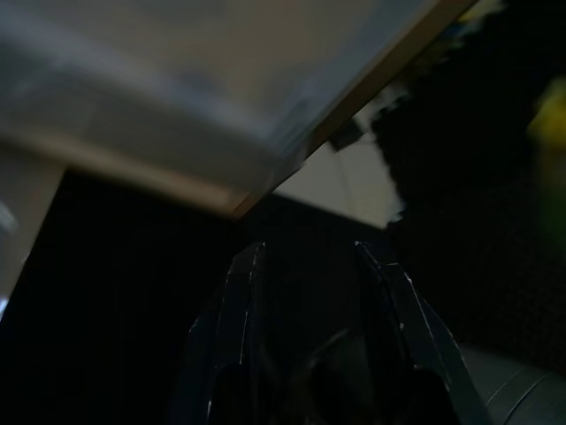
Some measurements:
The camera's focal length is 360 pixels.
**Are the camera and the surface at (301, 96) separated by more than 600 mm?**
no

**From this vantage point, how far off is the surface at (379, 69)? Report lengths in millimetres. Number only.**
324

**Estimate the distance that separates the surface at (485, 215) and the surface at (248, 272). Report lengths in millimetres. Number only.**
926

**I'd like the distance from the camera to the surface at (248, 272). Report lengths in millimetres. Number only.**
90

